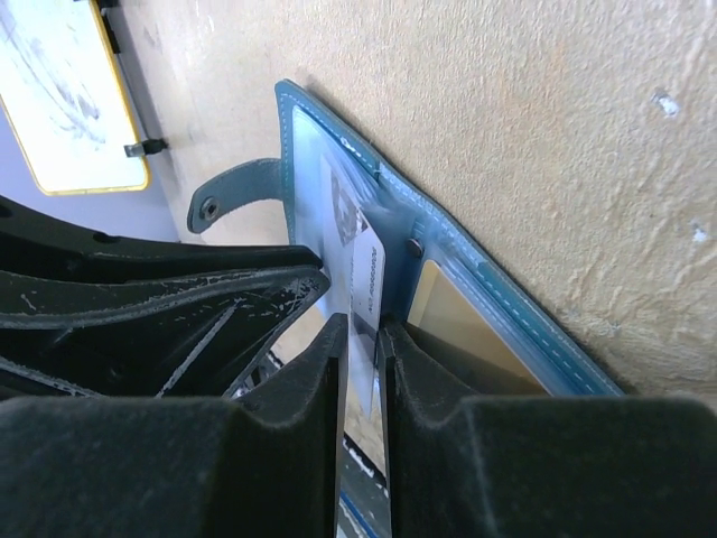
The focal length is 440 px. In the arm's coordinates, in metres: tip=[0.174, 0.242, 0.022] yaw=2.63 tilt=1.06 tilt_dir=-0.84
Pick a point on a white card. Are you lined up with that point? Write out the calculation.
White card: at (366, 262)
Where the gripper would land, going straight down: (362, 321)
Error right in the image: about 0.006 m
Error up in the image: about 0.028 m
Image right, in the arm's axes = (cos(yaw), sin(yaw)) = (cos(2.63), sin(2.63)) = (-0.872, 0.490)
Image up, in the arm's axes = (-sin(yaw), cos(yaw)) = (-0.490, -0.872)
Move = error right * image right + error up * image up = 0.006 * (-0.872, 0.490) + 0.028 * (-0.490, -0.872) = (-0.019, -0.021) m
Goal = tip + move = (0.174, 0.242) + (-0.019, -0.021) = (0.155, 0.221) m
Length of the move = sqrt((-0.019)^2 + (-0.021)^2) = 0.028 m
Lined up (within 0.02 m)? 0.028 >= 0.02, so no
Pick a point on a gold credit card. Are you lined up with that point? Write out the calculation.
Gold credit card: at (448, 319)
Where the gripper would land, going straight down: (362, 321)
Error right in the image: about 0.031 m
Error up in the image: about 0.020 m
Image right, in the arm's axes = (cos(yaw), sin(yaw)) = (cos(2.63), sin(2.63)) = (-0.872, 0.490)
Image up, in the arm's axes = (-sin(yaw), cos(yaw)) = (-0.490, -0.872)
Move = error right * image right + error up * image up = 0.031 * (-0.872, 0.490) + 0.020 * (-0.490, -0.872) = (-0.037, -0.002) m
Goal = tip + move = (0.174, 0.242) + (-0.037, -0.002) = (0.137, 0.240) m
Length of the move = sqrt((-0.037)^2 + (-0.002)^2) = 0.037 m
Lined up (within 0.02 m)? 0.037 >= 0.02, so no
